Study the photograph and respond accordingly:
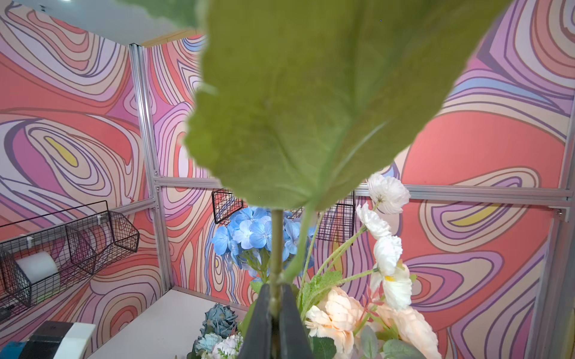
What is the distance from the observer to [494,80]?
44.7cm

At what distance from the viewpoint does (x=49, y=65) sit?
57.6 cm

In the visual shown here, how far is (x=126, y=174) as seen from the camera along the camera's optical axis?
770 millimetres

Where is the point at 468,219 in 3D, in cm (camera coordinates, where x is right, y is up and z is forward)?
(48.3, -9.5, 50.2)

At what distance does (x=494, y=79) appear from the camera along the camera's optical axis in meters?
0.45

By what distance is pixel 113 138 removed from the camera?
72.9 cm

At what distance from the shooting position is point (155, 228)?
0.88m

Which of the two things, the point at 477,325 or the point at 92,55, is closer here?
the point at 477,325

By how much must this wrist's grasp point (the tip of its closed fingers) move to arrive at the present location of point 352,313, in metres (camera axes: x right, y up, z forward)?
(0.089, -0.093, 0.134)

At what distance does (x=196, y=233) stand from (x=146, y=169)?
0.32 m

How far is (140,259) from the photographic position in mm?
825

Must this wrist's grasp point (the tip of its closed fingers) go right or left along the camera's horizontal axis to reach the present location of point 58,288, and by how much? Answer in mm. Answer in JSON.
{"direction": "left", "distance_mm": 532}

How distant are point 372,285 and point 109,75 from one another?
0.97 metres

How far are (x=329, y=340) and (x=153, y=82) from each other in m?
0.97

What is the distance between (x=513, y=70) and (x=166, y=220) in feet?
3.84

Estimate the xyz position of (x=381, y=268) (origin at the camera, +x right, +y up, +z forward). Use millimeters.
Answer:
(112, -90, 213)

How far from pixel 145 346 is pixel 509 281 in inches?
40.38

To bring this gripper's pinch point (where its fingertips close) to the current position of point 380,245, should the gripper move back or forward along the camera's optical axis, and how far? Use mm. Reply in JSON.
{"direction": "forward", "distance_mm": 122}

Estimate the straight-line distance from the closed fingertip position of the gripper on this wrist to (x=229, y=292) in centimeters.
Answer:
84.4

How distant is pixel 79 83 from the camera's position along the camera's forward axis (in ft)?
2.09

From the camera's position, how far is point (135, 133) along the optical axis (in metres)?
0.80

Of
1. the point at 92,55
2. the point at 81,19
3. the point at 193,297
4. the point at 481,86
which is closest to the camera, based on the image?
the point at 481,86

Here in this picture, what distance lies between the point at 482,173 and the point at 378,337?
480 mm

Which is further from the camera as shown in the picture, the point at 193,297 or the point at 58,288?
the point at 193,297

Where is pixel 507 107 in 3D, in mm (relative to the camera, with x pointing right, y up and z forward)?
(514, 149, 444)

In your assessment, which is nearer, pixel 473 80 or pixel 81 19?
pixel 473 80

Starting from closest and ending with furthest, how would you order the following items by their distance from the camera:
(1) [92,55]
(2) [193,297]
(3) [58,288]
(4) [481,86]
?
(4) [481,86], (3) [58,288], (1) [92,55], (2) [193,297]
